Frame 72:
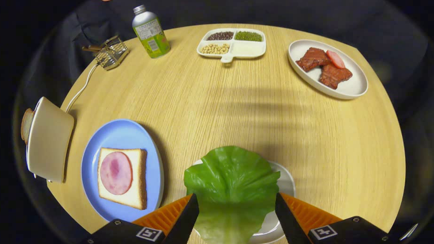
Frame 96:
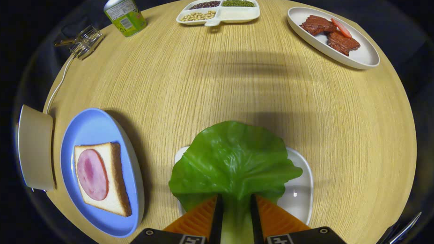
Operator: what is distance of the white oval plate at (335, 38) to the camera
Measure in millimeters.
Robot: The depth is 166mm.
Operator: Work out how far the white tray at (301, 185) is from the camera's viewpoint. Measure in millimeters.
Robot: That's 134mm.
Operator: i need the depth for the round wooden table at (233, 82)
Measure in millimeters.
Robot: Around 188mm.
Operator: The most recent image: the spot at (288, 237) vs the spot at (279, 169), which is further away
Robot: The spot at (279, 169) lies farther out.
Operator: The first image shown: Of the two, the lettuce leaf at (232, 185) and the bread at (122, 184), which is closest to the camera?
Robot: Should be the lettuce leaf.
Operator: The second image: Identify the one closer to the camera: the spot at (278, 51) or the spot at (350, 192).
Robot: The spot at (350, 192) is closest.
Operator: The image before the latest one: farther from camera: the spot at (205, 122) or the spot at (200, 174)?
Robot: The spot at (205, 122) is farther.
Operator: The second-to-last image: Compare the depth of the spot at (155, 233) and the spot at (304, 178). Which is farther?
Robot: The spot at (304, 178) sits farther back.
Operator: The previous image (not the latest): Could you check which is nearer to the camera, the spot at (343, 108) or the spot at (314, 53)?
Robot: The spot at (343, 108) is closest.
